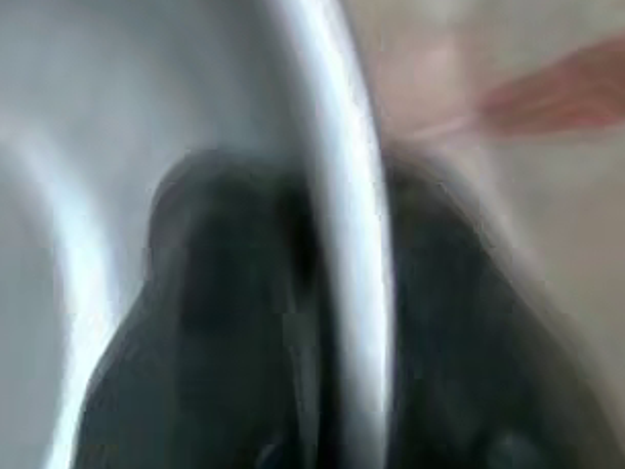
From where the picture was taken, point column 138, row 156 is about 116 millimeters away.
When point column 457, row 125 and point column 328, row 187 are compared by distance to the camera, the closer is point column 328, row 187.
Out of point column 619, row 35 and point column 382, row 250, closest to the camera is point column 382, row 250.
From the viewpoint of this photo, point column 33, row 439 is 108 millimeters away.
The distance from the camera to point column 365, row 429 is 65 millimeters.
